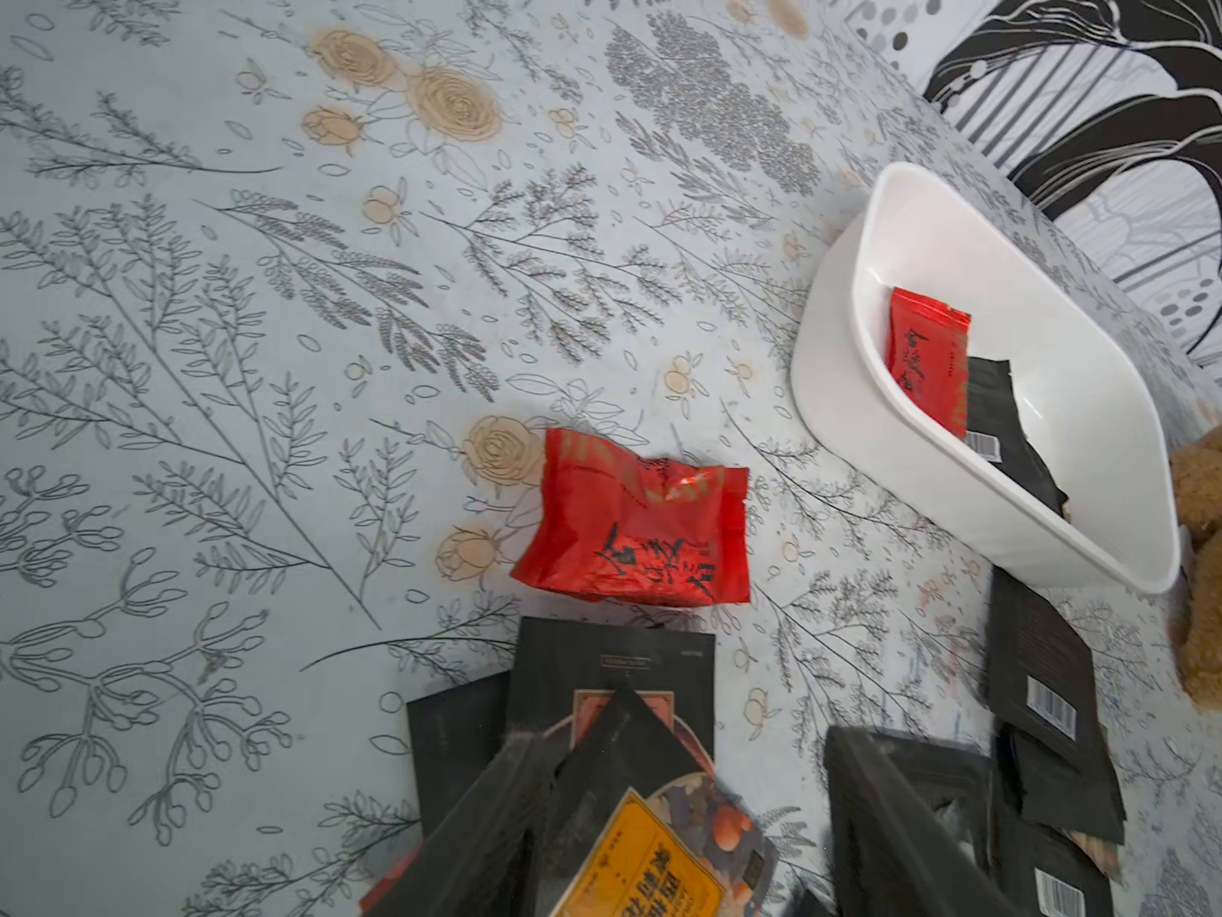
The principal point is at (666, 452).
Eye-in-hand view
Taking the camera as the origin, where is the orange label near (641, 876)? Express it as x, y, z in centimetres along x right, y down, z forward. (-1.1, 12.1, 16.0)
